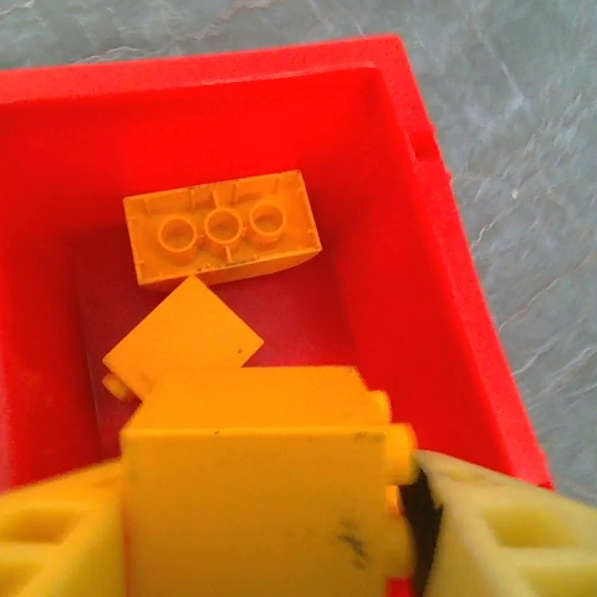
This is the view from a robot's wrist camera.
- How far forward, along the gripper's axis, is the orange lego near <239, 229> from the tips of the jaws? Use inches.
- approximately 3.6 inches
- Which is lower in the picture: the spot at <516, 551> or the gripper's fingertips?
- the spot at <516, 551>
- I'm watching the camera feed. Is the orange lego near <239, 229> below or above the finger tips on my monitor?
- above
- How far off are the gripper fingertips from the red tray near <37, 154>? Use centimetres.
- approximately 10.1 centimetres
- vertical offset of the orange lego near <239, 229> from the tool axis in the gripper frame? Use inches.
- up by 0.8 inches
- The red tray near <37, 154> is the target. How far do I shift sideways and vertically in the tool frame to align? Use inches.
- left by 2.5 inches, then up by 2.0 inches
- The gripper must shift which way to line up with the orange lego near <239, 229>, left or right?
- left
